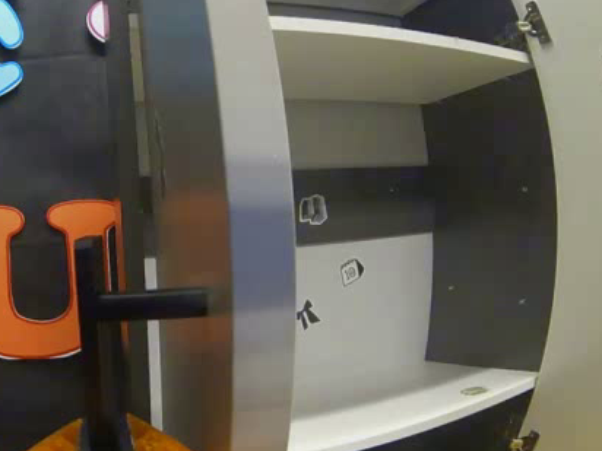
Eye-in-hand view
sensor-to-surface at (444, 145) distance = 722 millimetres.
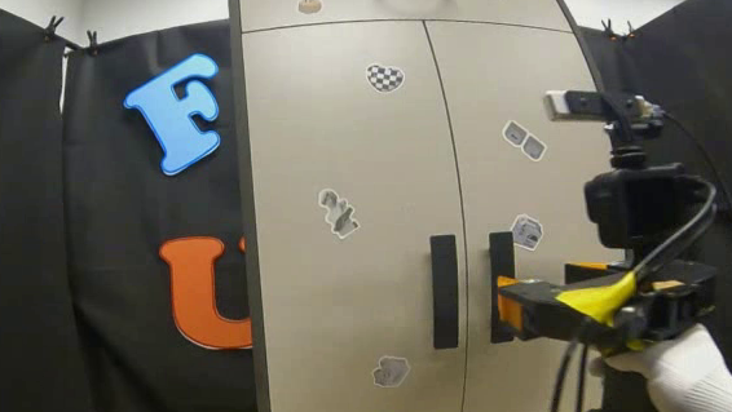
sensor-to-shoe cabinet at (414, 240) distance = 501 millimetres.
